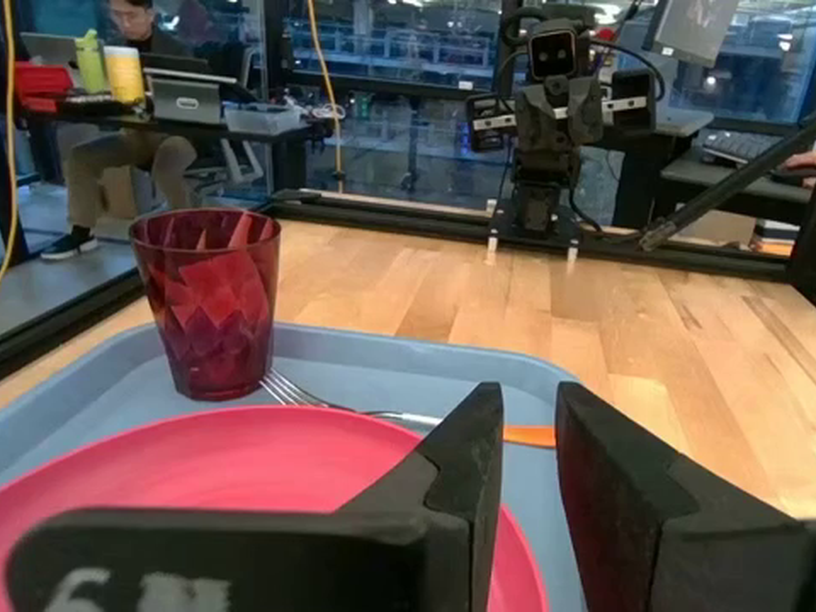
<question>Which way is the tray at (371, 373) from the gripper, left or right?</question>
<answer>Left</answer>
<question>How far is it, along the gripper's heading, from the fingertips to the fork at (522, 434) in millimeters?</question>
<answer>~220 mm</answer>
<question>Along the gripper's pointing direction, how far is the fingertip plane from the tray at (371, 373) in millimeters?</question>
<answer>~282 mm</answer>
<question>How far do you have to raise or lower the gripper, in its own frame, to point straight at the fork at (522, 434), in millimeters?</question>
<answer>Down 146 mm</answer>
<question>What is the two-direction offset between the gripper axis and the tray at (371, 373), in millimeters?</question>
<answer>Left 91 mm and down 132 mm</answer>
